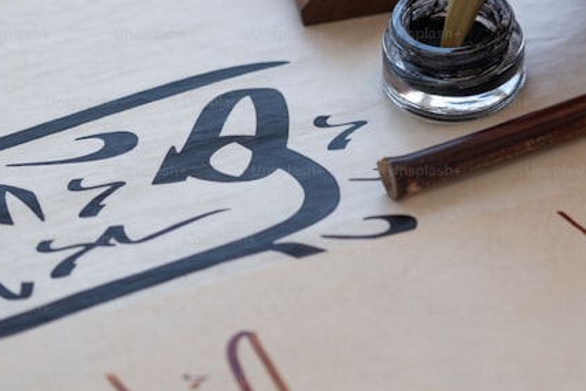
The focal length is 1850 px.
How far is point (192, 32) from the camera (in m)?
0.587
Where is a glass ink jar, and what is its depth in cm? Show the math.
Position in the image: (452, 67)
Opposite edges: (383, 48), (524, 67)
Apparent size = sqrt((524 - 383)^2 + (67 - 48)^2) = 142 px
True size ≈ 4.3 cm
Depth = focal length * true size / apparent size = 1850 * 4.3 / 142 = 56.0 cm
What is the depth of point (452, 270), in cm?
51.1
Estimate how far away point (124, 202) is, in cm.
53.4
